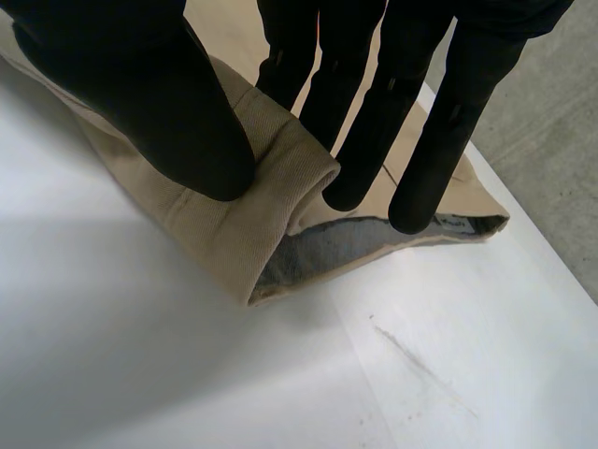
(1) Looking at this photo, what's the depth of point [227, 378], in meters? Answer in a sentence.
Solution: The z-distance from the camera to point [227, 378] is 0.133 meters.
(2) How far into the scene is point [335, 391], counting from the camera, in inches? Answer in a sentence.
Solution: In this image, the depth of point [335, 391] is roughly 6.1 inches.
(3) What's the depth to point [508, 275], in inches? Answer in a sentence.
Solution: The z-distance from the camera to point [508, 275] is 14.2 inches.
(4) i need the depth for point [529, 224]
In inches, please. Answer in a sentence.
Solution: Point [529, 224] has a depth from the camera of 22.1 inches.
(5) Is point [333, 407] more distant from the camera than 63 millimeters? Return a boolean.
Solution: true
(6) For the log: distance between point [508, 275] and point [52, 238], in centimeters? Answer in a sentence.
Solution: Taking depth into account, point [508, 275] and point [52, 238] are 38.0 centimeters apart.
